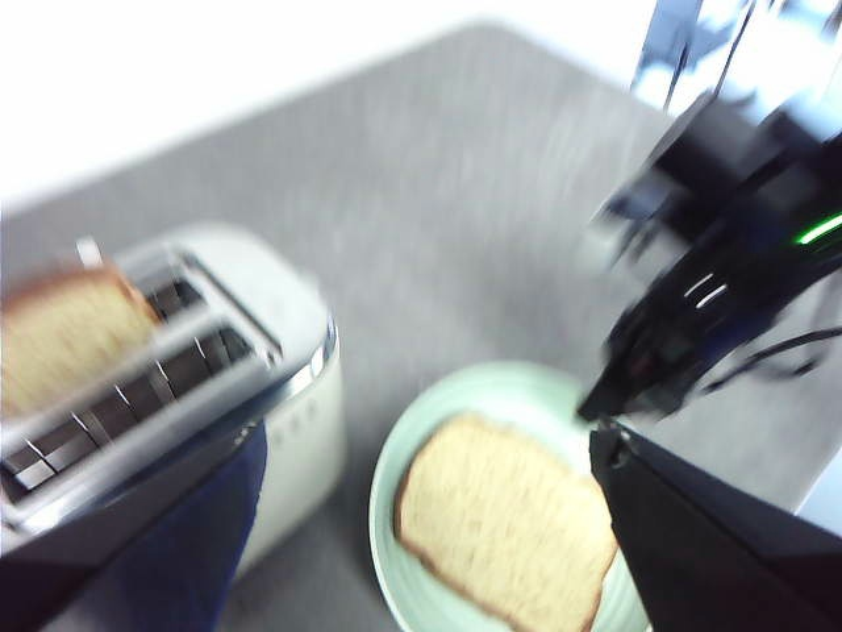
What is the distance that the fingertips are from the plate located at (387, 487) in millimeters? 362mm
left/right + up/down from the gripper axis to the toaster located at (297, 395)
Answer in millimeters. 76mm left, then 90mm down
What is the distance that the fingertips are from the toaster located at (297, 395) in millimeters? 222mm
